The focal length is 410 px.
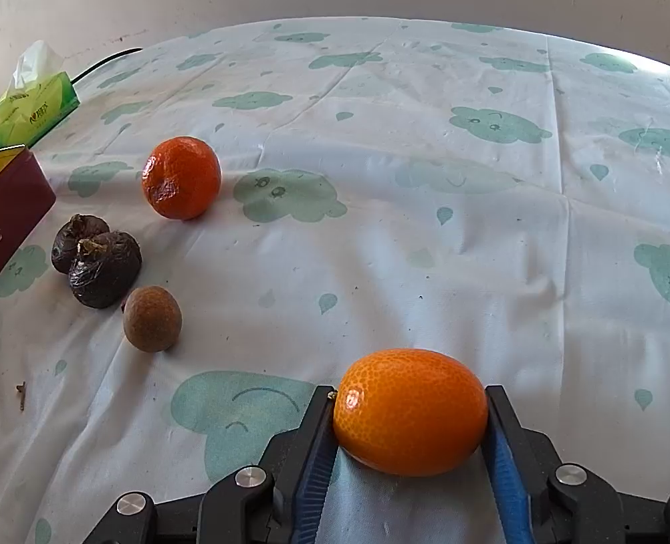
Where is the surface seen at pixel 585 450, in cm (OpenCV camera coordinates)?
(7.6, 5.6, 10.1)

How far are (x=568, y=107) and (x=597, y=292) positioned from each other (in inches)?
7.26

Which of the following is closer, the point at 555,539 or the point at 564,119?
the point at 555,539

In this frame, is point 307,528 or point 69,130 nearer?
point 307,528

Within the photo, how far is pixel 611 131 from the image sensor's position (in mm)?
224

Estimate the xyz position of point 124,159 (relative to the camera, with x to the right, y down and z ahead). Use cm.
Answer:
(-16.4, -8.6, 27.8)

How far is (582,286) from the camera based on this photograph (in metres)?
0.143

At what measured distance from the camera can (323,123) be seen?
0.844ft

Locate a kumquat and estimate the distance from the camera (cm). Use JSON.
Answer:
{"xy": [410, 412], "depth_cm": 9.3}

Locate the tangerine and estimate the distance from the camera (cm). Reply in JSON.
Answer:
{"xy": [180, 178], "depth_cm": 18.8}

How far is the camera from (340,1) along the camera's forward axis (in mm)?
750

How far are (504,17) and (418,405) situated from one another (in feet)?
2.701

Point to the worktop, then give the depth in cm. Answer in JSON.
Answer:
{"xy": [543, 241], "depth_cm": 16.1}

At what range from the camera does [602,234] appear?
15.9cm

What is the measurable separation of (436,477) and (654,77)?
448mm

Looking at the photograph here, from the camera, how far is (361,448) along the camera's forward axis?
0.320ft

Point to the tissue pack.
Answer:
(32,107)

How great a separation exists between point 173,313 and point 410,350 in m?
0.092

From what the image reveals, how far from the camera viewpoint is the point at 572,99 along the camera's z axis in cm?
25.9

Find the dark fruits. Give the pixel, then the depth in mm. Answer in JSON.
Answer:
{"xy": [95, 258], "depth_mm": 166}

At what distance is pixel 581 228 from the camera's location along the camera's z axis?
0.163 metres

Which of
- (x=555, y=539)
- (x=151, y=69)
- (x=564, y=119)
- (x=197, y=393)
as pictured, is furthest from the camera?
(x=151, y=69)
